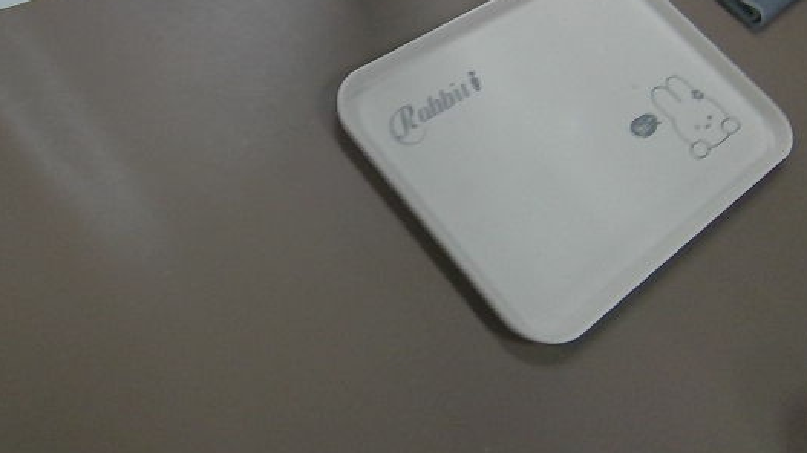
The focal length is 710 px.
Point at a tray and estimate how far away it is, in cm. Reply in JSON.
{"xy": [564, 130], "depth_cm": 51.1}
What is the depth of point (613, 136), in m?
0.517
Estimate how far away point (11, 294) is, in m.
0.384
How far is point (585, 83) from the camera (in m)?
0.535
